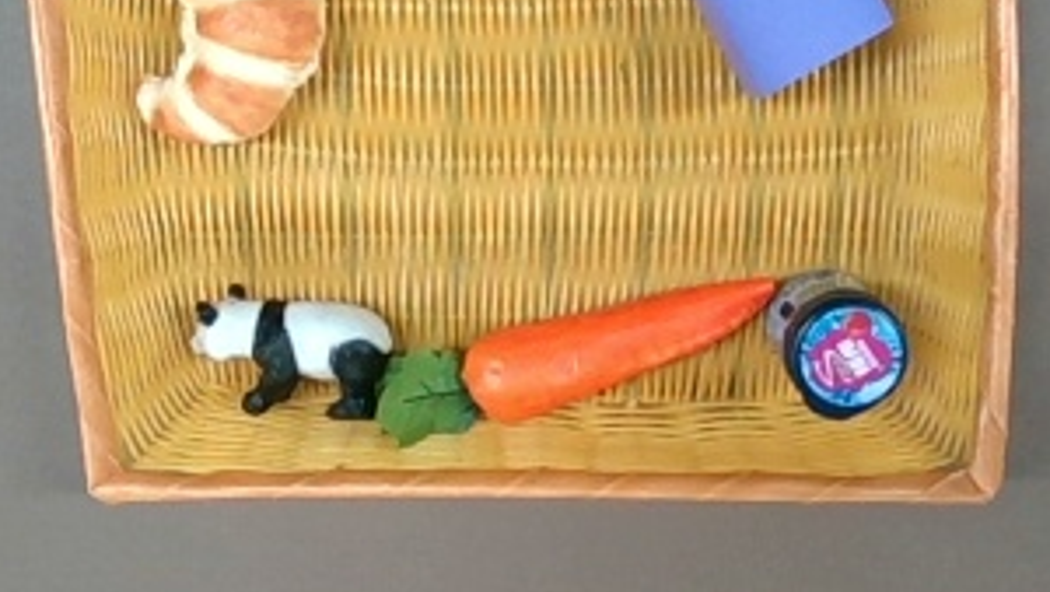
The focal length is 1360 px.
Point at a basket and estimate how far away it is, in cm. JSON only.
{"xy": [523, 134], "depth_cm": 61.4}
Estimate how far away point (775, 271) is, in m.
0.619
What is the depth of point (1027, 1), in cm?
59.8
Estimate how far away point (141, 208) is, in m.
0.610
